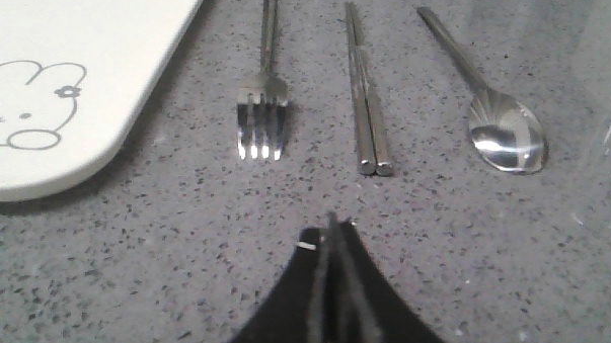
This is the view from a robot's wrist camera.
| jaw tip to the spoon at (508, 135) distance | 14.9 cm |
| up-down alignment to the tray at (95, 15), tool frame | Up by 2.7 cm |
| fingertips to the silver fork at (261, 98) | 12.7 cm |
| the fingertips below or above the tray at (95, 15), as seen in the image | Below |
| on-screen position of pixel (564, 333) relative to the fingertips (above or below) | Below |
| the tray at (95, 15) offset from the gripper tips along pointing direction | 21.6 cm |
